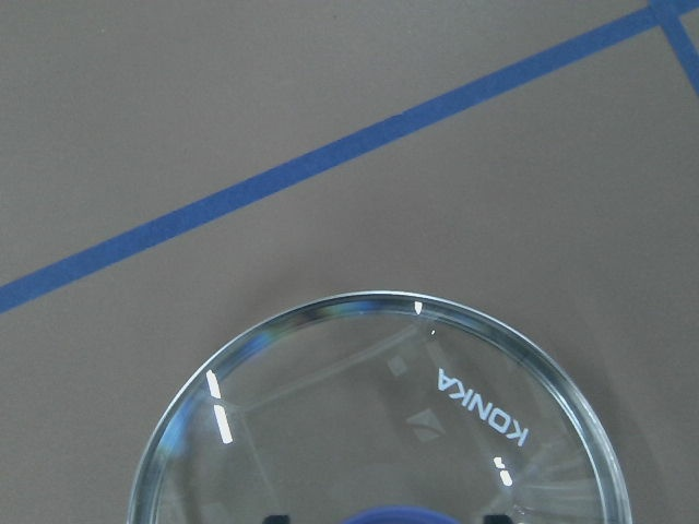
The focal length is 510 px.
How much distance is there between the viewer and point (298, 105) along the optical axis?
0.721 feet

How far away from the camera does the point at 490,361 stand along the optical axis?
20.5cm

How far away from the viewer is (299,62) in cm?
22.1

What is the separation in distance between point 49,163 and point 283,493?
0.167m

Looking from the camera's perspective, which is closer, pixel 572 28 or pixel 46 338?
pixel 46 338

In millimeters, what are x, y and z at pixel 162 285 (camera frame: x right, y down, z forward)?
(-78, 9, 211)

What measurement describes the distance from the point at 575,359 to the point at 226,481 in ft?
0.500

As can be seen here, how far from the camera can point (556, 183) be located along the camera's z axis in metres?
0.223

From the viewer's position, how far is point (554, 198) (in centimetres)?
22.2

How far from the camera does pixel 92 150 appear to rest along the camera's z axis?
0.701 feet

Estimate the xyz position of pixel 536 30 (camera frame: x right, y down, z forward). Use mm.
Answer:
(84, -106, 228)

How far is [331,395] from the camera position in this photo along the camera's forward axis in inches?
8.04

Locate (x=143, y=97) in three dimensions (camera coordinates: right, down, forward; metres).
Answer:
(-0.088, -0.071, 0.216)

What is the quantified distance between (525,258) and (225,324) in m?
0.131

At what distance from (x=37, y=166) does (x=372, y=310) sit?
0.153m

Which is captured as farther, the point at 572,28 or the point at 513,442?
the point at 572,28

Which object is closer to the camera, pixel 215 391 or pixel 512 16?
pixel 215 391

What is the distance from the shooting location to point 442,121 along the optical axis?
222 millimetres

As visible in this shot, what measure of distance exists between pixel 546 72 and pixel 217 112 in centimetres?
14.7

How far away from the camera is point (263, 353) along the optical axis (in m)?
0.204

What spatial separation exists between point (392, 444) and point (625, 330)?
11.2 cm
